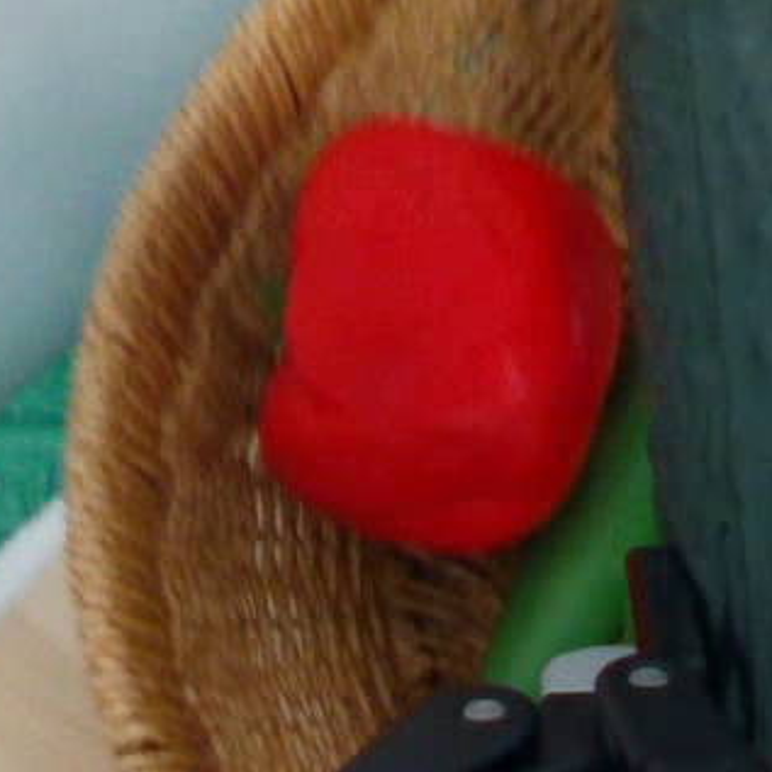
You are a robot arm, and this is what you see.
Teleop here, how wide is the red pepper at <442, 327> so I can set the jaws? (in inches) Digits only.
=> 2.5
I want to know how far the red pepper at <442, 327> is from the camera. (in inches) Digits only.
=> 10.4
